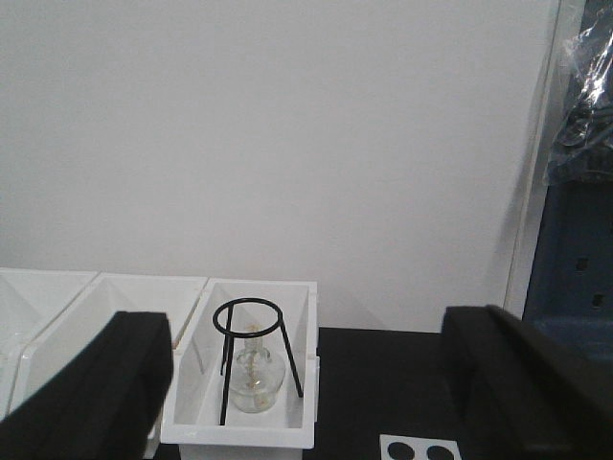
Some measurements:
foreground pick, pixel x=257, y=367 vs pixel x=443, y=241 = Pixel x=257, y=367
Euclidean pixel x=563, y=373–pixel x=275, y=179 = 626 millimetres
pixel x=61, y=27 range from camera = 639 millimetres
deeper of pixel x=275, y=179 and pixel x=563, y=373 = Pixel x=275, y=179
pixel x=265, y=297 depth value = 677 millimetres
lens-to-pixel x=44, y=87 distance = 668 millimetres
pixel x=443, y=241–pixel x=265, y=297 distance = 279 millimetres
